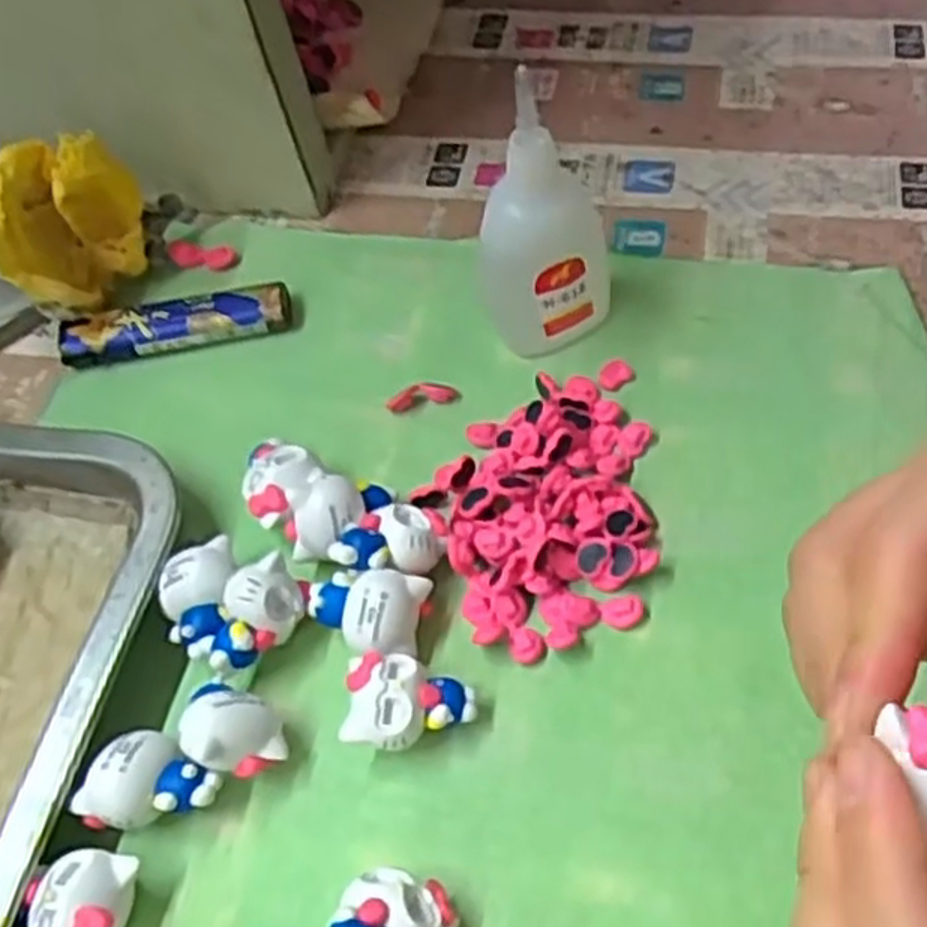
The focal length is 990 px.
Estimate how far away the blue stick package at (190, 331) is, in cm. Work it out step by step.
Endpoints: (58, 347), (292, 304)
Actual span ≈ 8.6 cm
Span in the image = √((292 - 58)² + (347 - 304)²) = 238 px
Depth = focal length · actual span / span in the image = 990 · 8.6 / 238 = 35.8 cm
